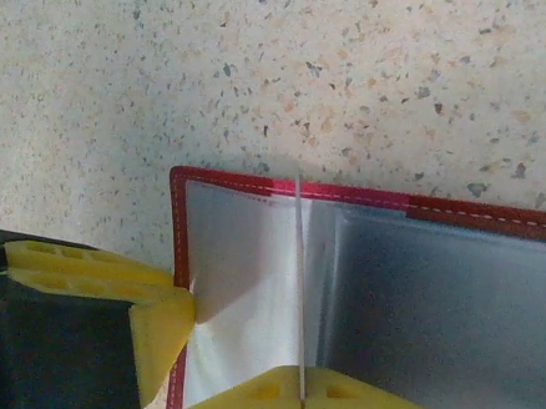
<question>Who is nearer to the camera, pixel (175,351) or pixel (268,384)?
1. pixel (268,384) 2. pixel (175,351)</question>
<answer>1. pixel (268,384)</answer>
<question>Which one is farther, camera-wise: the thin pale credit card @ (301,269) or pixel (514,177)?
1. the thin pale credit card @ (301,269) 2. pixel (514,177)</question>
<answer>1. the thin pale credit card @ (301,269)</answer>
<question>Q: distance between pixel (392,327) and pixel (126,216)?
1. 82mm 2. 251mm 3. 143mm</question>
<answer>3. 143mm</answer>
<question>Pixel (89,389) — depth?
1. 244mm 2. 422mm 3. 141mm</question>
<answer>3. 141mm</answer>
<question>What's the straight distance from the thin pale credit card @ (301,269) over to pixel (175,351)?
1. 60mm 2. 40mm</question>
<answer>1. 60mm</answer>
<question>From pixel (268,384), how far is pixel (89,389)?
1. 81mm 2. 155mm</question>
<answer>1. 81mm</answer>
